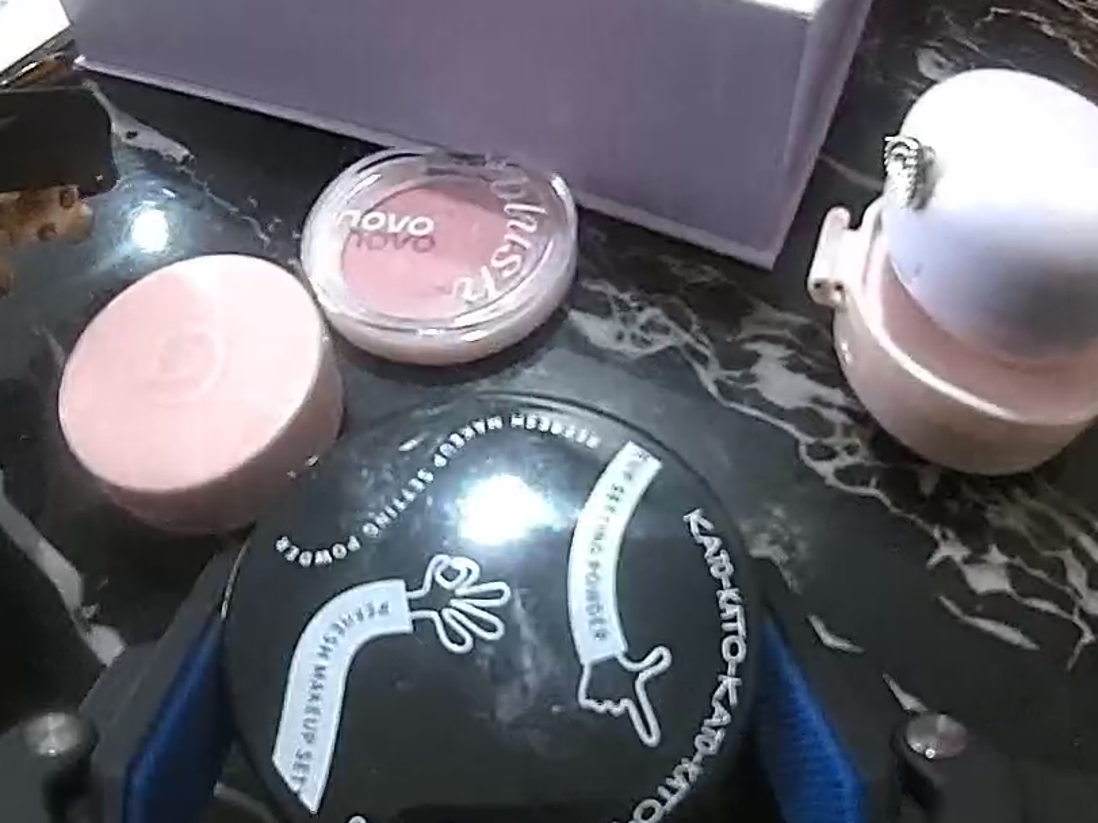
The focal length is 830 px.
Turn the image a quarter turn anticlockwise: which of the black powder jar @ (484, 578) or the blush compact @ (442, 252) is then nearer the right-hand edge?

The black powder jar.

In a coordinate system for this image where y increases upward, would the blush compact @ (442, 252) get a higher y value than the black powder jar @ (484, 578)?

Yes.

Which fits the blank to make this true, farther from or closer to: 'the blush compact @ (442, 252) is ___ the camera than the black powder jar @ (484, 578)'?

Farther from.

